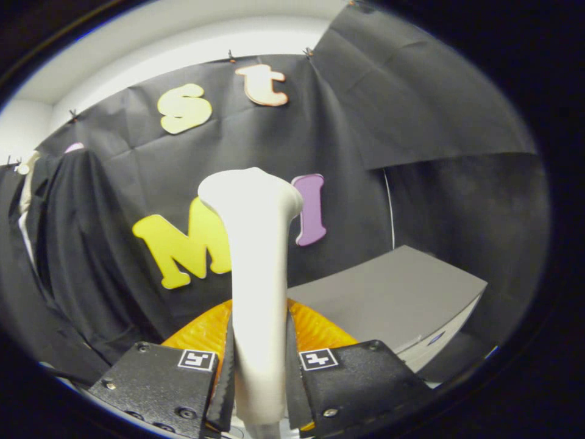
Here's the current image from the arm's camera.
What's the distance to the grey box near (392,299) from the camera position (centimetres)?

33.9 cm

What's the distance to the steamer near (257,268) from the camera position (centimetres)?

12.4 cm

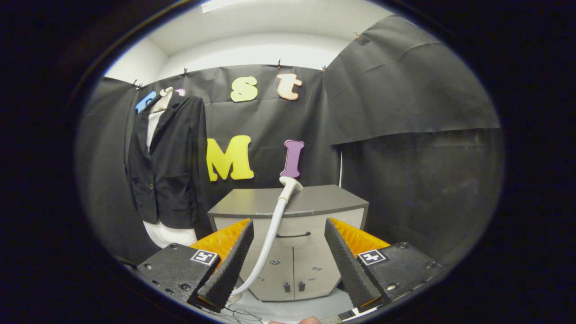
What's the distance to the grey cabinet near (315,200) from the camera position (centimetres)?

52.0 cm

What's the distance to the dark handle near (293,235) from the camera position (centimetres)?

42.2 cm

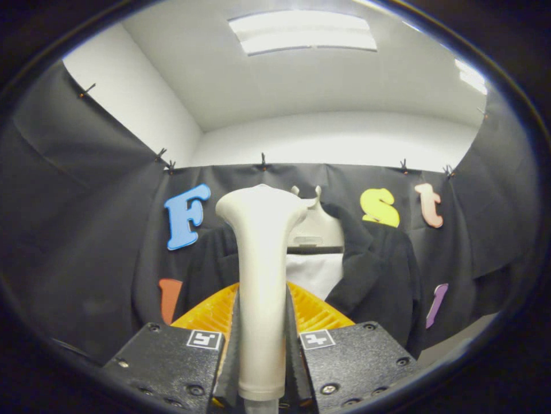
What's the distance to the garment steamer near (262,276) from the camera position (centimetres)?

11.6 cm

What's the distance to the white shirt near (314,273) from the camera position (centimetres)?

23.2 cm

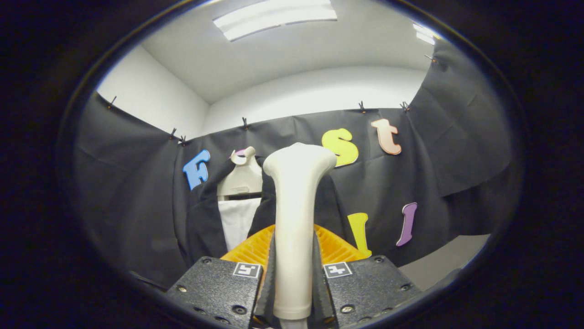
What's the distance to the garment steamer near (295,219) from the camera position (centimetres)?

11.9 cm

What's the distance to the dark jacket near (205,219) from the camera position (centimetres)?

25.9 cm

